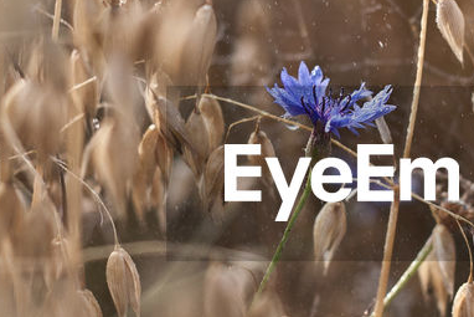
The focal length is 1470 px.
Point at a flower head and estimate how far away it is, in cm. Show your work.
Position in the image: (328, 105)
Edges: (269, 88), (393, 111)
Size in the image = sqrt((393 - 269)^2 + (111 - 88)^2) = 126 px
True size ≈ 2.8 cm
Depth = focal length * true size / size in the image = 1470 * 2.8 / 126 = 32.7 cm
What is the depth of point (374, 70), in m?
0.407
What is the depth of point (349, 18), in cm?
40.9
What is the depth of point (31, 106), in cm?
29.3
